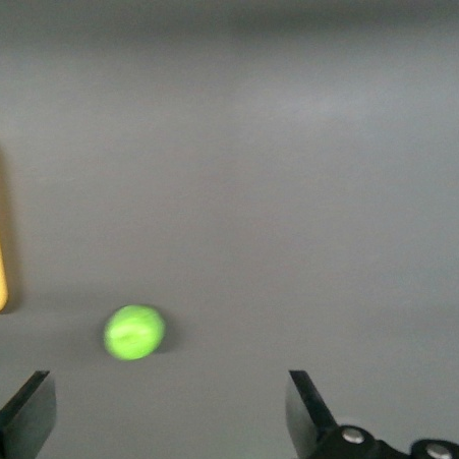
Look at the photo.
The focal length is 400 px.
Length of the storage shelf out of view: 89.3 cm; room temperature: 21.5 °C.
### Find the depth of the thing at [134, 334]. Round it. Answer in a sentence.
Measured from the camera, the thing at [134, 334] is 54 cm away.

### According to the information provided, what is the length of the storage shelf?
89.3 cm

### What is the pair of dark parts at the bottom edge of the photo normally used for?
They are normally used for grasping and holding objects.

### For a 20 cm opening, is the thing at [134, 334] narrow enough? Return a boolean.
true

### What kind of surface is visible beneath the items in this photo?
The items rest on a plain, smooth grey surface.

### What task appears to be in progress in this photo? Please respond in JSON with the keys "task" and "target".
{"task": "apparently approaching an object to pick it up", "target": "bright green round object"}

